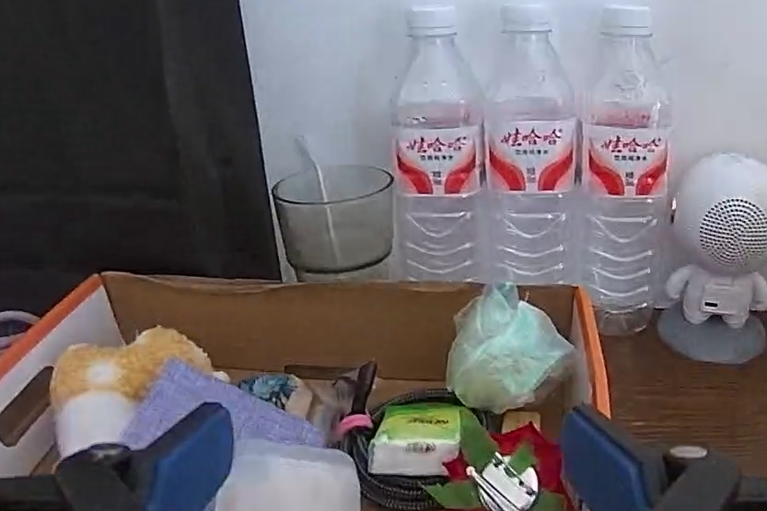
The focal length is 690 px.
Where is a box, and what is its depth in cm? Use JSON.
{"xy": [588, 327], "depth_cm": 34.8}
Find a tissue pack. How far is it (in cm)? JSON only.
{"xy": [419, 435], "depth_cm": 32.7}
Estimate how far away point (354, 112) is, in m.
0.497
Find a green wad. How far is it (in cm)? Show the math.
Location: (504, 341)
Endpoints: (458, 397), (547, 314)
Size in the image = sqrt((547 - 458)^2 + (397 - 314)^2) = 122 px
Physical size ≈ 6.5 cm
Depth = focal length * physical size / size in the image = 690 * 6.5 / 122 = 36.8 cm
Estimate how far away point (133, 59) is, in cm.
39.1
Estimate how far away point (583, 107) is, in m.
0.423
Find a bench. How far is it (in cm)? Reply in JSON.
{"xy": [721, 412], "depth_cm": 38.1}
